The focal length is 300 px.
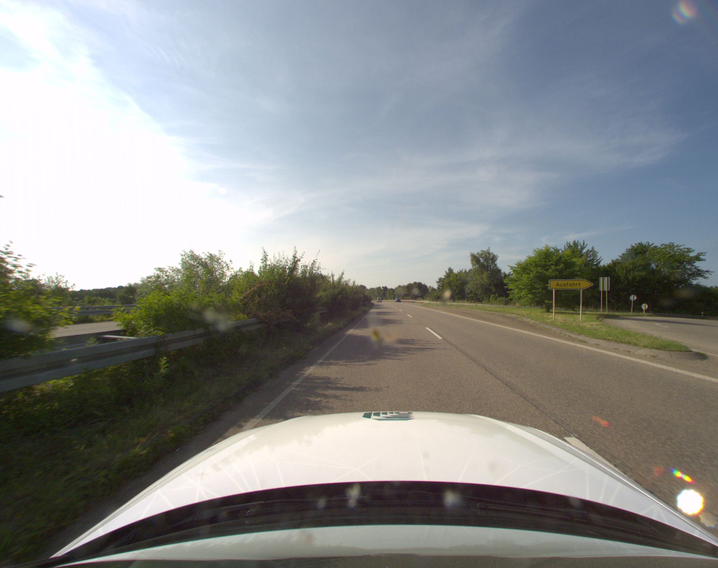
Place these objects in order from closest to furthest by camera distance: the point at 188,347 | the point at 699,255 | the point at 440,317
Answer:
1. the point at 188,347
2. the point at 440,317
3. the point at 699,255

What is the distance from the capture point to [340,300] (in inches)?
755

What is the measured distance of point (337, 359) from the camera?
7.43 metres

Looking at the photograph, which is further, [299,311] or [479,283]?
[479,283]

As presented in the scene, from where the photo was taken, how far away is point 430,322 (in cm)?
1689

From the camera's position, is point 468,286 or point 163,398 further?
point 468,286

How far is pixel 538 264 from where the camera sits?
25.5 meters

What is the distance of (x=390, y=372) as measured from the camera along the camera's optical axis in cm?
601

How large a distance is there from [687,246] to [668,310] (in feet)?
39.1

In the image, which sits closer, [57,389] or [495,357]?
[57,389]

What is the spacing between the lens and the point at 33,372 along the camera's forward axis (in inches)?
129

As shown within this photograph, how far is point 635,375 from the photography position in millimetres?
5081

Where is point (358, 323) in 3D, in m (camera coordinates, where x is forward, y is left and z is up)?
(17.64, -0.02, -2.30)

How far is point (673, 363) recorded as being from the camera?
579 centimetres

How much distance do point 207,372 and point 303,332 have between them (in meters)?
6.01

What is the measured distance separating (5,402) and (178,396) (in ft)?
5.09

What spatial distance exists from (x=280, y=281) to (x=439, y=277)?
62.4 meters

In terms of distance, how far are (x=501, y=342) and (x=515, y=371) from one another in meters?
3.66

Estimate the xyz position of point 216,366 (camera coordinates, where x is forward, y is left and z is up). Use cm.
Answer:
(610, 274, -160)

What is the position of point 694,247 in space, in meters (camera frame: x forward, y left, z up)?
(44.30, -53.18, 5.79)

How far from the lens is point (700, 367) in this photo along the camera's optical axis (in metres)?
5.45

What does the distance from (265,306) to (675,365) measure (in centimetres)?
973

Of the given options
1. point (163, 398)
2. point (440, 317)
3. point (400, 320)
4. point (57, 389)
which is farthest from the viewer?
point (440, 317)
